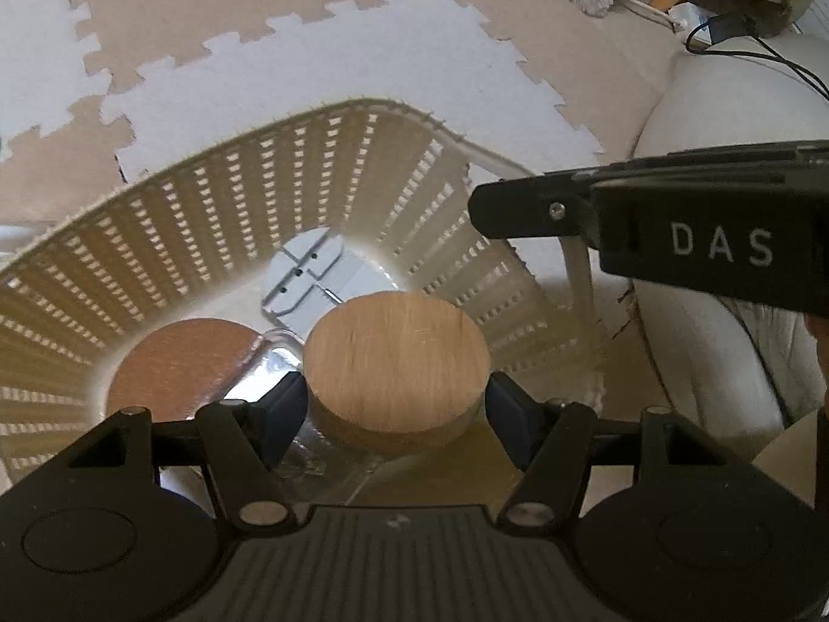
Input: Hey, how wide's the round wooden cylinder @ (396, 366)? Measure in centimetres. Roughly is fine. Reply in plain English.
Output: The round wooden cylinder @ (396, 366) is approximately 6 cm in width.
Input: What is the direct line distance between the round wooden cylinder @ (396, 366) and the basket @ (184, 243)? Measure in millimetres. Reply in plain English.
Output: distance from the round wooden cylinder @ (396, 366) to the basket @ (184, 243) is roughly 90 mm
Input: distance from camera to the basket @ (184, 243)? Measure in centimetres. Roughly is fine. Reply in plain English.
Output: The camera sees the basket @ (184, 243) at a depth of 15 cm.
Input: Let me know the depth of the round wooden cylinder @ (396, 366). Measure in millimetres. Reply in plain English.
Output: The z-distance from the camera to the round wooden cylinder @ (396, 366) is 137 mm.
